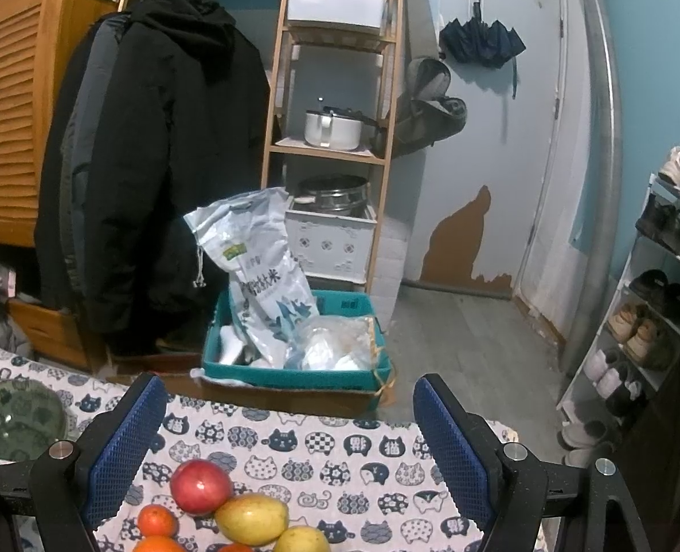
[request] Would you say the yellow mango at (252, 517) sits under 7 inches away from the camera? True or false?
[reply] false
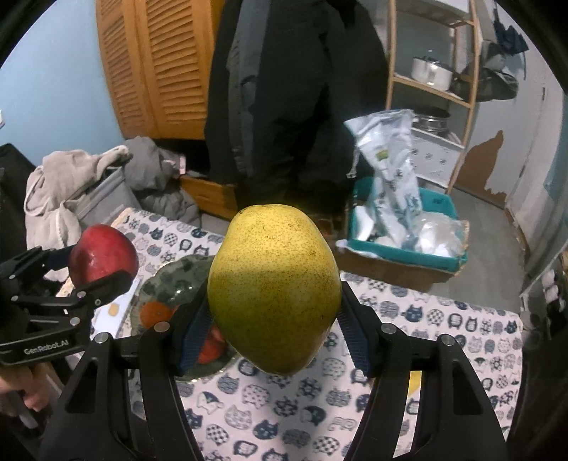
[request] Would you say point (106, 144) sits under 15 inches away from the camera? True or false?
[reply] false
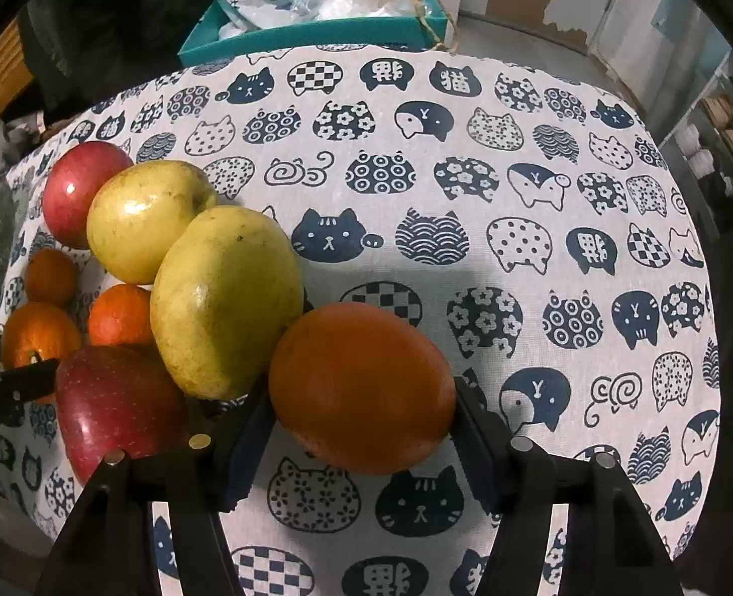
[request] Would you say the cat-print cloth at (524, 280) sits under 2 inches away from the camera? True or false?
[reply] false
